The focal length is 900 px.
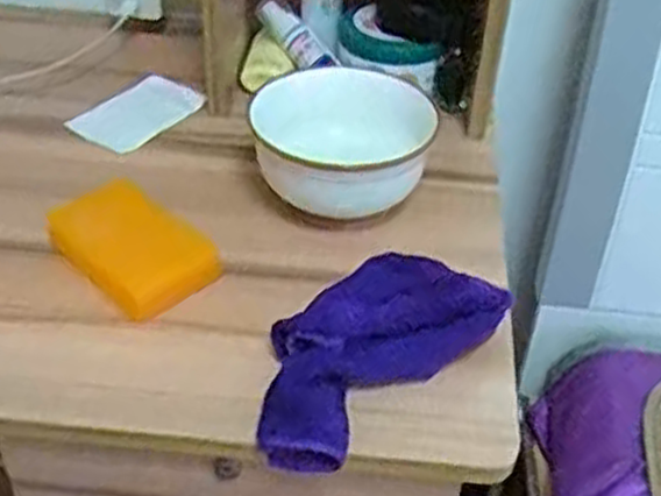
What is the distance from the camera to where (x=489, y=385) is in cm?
51.4

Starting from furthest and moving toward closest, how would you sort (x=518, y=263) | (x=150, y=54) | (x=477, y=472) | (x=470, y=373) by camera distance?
(x=518, y=263) → (x=150, y=54) → (x=470, y=373) → (x=477, y=472)

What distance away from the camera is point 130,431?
19.30 inches

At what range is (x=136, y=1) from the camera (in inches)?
33.33

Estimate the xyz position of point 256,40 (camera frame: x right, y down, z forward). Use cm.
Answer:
(-6.6, -18.5, 79.8)

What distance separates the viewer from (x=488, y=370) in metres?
0.524

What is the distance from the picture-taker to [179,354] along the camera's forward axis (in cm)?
53.0

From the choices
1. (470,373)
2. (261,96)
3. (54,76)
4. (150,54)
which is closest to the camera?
(470,373)

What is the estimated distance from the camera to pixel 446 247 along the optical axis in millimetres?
630

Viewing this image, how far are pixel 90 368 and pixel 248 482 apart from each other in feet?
0.375

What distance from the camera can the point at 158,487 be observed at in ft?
1.771

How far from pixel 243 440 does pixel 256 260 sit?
147 mm

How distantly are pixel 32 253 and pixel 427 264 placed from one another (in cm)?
26.0

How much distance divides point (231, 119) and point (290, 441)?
0.350m

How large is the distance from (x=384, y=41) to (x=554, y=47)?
23.7cm

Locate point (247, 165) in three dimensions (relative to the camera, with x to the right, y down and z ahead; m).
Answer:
(-0.063, -0.062, 0.676)

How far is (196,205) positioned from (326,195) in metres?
0.099

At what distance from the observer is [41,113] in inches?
29.98

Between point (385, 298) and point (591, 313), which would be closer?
point (385, 298)

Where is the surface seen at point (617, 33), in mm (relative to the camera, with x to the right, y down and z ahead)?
(245, -183, 759)

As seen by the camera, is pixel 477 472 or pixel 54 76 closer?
pixel 477 472

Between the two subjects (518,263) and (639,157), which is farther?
(518,263)

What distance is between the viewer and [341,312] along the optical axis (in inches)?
19.87
